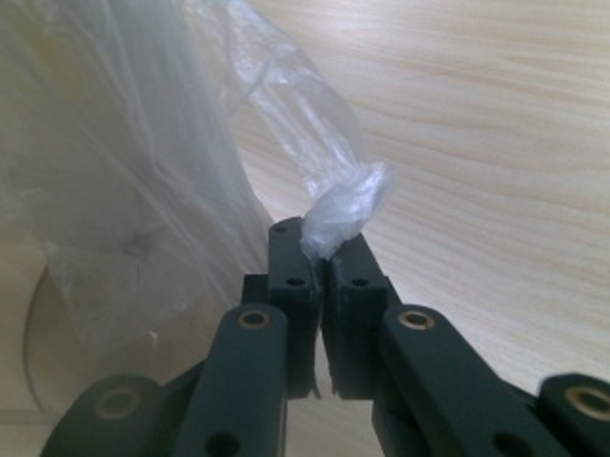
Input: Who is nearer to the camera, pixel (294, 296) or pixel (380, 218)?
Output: Pixel (294, 296).
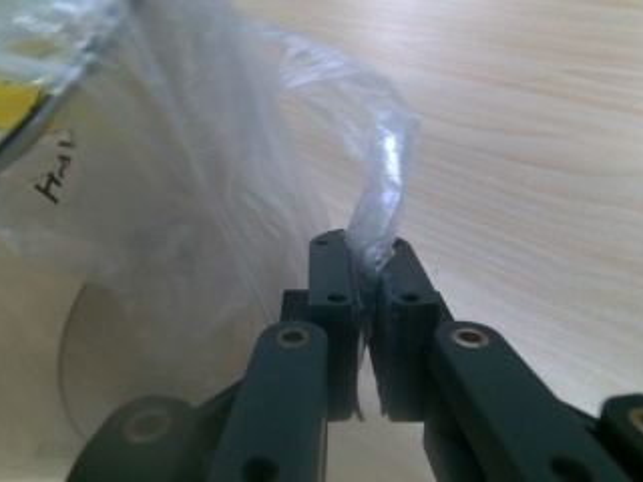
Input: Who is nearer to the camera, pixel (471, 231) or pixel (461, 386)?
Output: Pixel (461, 386).
